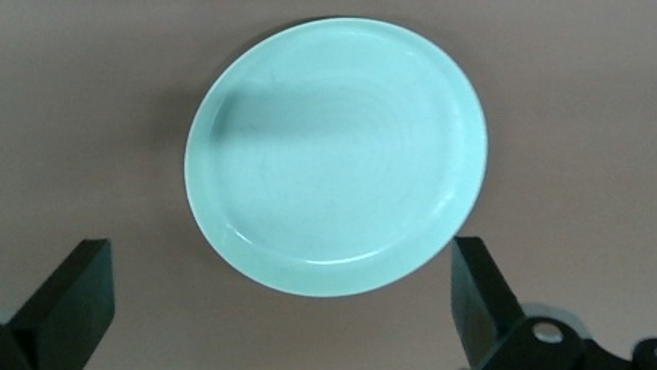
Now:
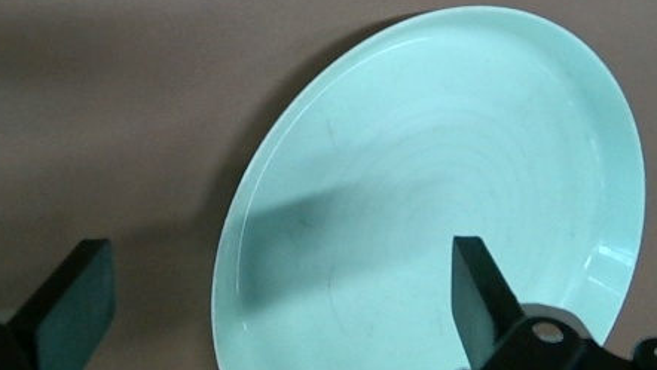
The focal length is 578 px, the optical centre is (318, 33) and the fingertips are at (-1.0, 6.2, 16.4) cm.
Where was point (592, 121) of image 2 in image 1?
[458, 107]
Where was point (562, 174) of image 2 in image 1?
[434, 137]
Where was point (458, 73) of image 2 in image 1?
[365, 57]
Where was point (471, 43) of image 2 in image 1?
[376, 42]
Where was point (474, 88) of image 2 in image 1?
[375, 69]
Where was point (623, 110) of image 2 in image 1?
[477, 107]
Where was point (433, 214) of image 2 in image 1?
[335, 139]
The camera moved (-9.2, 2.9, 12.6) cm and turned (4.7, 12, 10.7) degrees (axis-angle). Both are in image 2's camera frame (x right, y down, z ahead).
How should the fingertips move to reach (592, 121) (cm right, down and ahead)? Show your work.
In image 1: (458, 107)
Lens distortion: small
Corrected for the turn = (458, 107) rotated by (-4.7, -12, -10.7) degrees = (351, 137)
Disparity in x = 351 − 592 = -241 px
Pixels from centre = 351 − 318 = 33 px
Depth = (focal length × move right − pixels from centre × move ahead) ÷ disparity = (578 × (-9.2) − 33 × 12.6) ÷ (-241) = (-5317.6 − 415.8) ÷ (-241) = -5733.4 ÷ (-241) = 23.8 cm
Right of the camera = (x − centre x) × depth ÷ focal length = (592 − 318) × 23.8 ÷ 578 = 11.3 cm
Down from the camera = (y − centre y) × depth ÷ focal length = (121 − 33) × 23.8 ÷ 578 = 3.6 cm
From the fingertips = (right, down, depth) − fingertips = (11.3, 3.6, 23.8) − (-1.0, 6.2, 16.4) = (12.3, -2.6, 7.4) cm
Between the fingers? no
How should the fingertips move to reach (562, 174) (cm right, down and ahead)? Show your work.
In image 1: (434, 137)
Lens distortion: small
Corrected for the turn = (434, 137) rotated by (-4.7, -12, -10.7) degrees = (334, 172)
Disparity in x = 334 − 562 = -228 px
Pixels from centre = 334 − 318 = 16 px
Depth = (focal length × move right − pixels from centre × move ahead) ÷ disparity = (578 × (-9.2) − 16 × 12.6) ÷ (-228) = (-5317.6 − 201.6) ÷ (-228) = -5519.2 ÷ (-228) = 24.2 cm
Right of the camera = (x − centre x) × depth ÷ focal length = (562 − 318) × 24.2 ÷ 578 = 10.2 cm
Down from the camera = (y − centre y) × depth ÷ focal length = (174 − 33) × 24.2 ÷ 578 = 5.9 cm
From the fingertips = (right, down, depth) − fingertips = (10.2, 5.9, 24.2) − (-1.0, 6.2, 16.4) = (11.2, -0.3, 7.8) cm
Between the fingers? no
